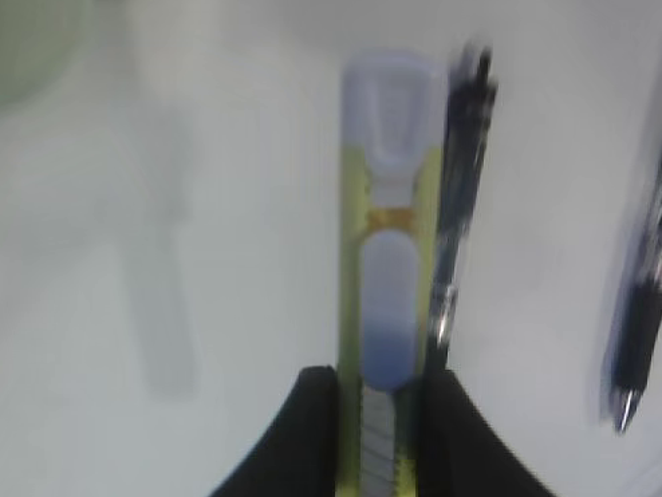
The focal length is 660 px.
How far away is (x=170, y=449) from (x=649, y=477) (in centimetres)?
18.2

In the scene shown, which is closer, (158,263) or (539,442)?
(158,263)

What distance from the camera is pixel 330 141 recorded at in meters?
0.218

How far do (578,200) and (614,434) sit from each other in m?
0.093

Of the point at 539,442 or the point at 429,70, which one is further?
the point at 539,442

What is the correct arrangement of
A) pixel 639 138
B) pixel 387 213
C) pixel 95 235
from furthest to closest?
1. pixel 639 138
2. pixel 95 235
3. pixel 387 213

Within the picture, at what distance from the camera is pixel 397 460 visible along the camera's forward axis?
107 mm

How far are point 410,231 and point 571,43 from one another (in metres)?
0.162

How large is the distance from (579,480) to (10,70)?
24.2 cm

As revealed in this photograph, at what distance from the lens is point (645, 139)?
0.770ft

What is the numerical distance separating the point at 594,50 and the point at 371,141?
0.549 ft

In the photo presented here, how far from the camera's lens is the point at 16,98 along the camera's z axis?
0.202 meters

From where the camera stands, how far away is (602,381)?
0.246 m

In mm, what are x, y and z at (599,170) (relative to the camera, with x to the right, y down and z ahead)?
(97, -28, 234)

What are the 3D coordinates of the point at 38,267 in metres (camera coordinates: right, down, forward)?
(-0.091, 0.006, 0.211)

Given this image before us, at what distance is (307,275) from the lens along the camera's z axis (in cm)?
22.4

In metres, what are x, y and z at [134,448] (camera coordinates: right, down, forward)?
(-0.065, 0.066, 0.224)

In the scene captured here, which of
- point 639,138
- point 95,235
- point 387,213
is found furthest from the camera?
point 639,138

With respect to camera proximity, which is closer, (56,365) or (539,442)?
(56,365)

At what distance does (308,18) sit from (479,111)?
0.206 feet

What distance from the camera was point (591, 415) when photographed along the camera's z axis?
24.8cm

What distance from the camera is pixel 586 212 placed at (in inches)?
9.28

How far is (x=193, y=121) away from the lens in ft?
0.692
